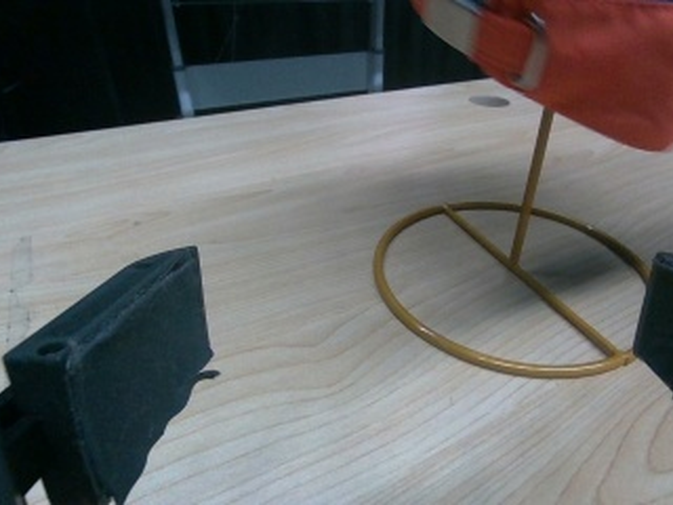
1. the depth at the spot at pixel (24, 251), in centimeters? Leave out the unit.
28.6
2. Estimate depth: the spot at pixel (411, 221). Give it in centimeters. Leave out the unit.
30.2
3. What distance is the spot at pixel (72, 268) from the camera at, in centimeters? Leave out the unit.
27.1
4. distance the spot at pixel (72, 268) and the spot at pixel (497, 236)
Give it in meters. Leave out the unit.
0.254
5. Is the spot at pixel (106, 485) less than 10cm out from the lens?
yes
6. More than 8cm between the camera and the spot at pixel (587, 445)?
yes
